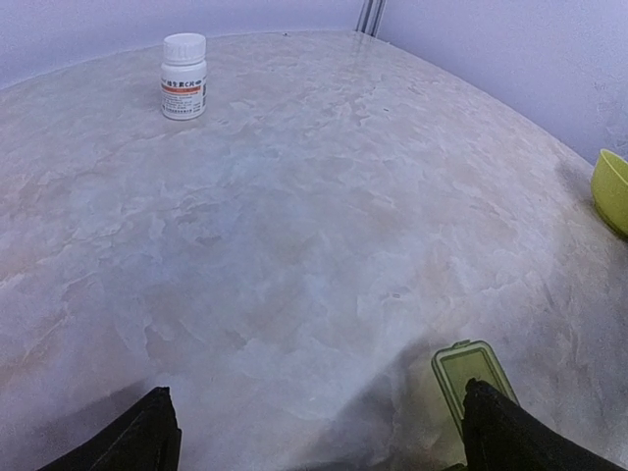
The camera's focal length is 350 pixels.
the lime-green bowl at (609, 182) left-right relation to gripper = right
the white bottle along-axis offset from the fingertips = 169 mm
lateral move to align with the white bottle = left 88 mm
Image vertical correction to aim the fingers at the white bottle = up
remaining stroke from the jaw tips to the lime-green bowl = 176 mm
